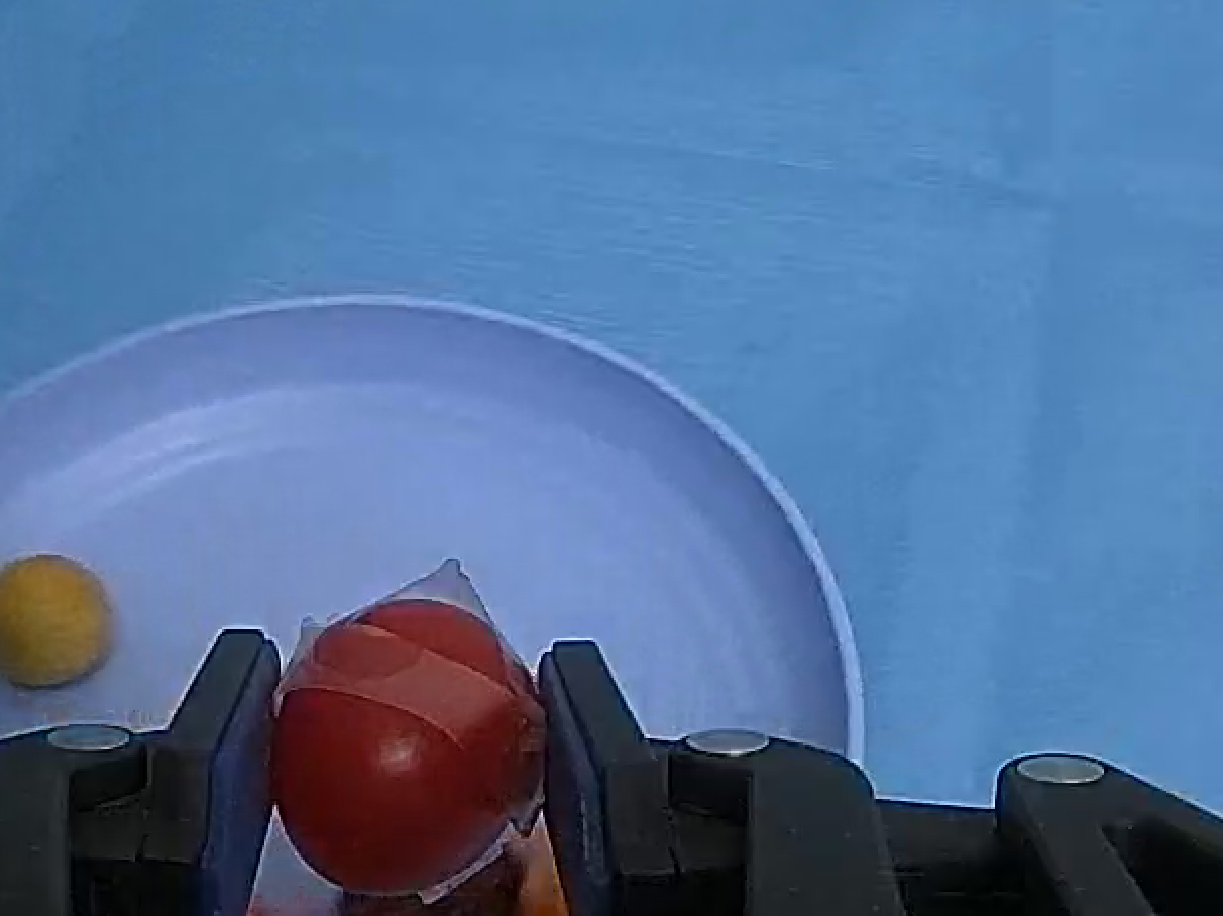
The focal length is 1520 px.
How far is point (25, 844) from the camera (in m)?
0.08
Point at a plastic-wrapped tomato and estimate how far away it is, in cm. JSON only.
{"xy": [406, 755], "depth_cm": 12.3}
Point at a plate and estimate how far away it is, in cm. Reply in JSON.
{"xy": [261, 465], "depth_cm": 31.7}
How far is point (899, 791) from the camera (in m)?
0.25
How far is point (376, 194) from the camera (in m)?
0.39
